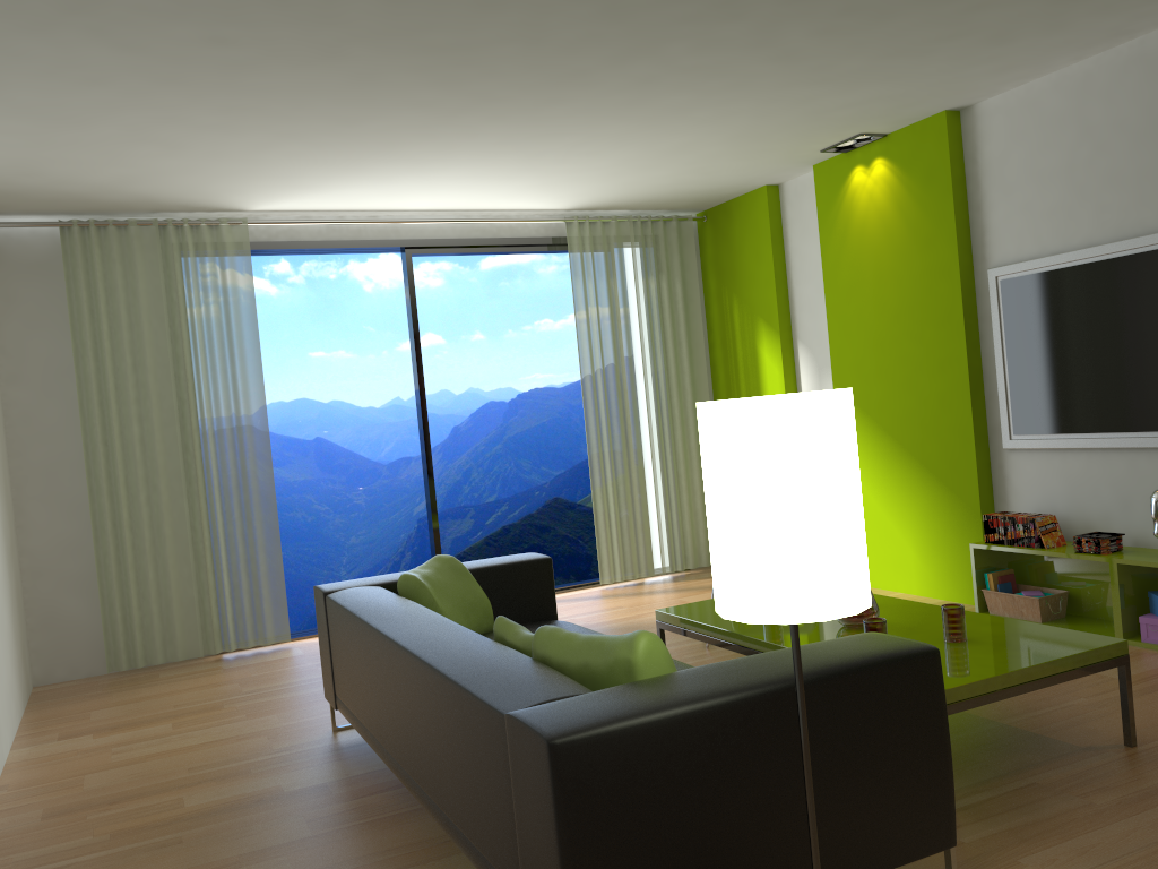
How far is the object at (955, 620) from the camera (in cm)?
342.6
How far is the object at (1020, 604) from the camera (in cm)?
499.9
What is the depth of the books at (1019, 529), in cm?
497.5
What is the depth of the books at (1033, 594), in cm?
494.1
